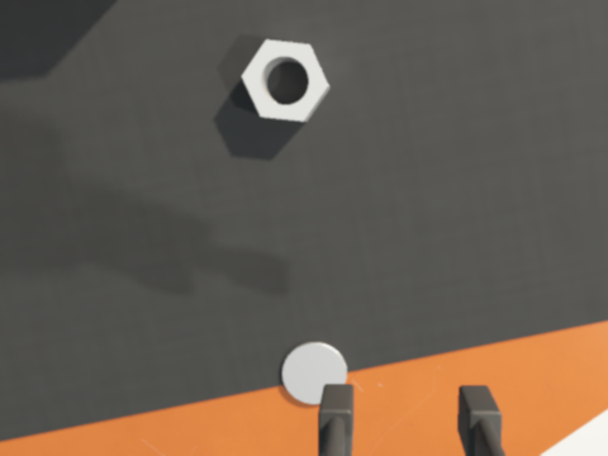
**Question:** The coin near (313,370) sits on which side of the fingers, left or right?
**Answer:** left

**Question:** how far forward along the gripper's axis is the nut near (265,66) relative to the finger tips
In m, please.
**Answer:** 0.054 meters

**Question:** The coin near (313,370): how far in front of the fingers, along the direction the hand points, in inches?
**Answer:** 2.7 inches

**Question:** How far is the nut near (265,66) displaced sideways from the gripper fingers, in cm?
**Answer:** 4.6 centimeters left

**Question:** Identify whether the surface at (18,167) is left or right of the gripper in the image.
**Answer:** left

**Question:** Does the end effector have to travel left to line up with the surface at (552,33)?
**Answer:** no

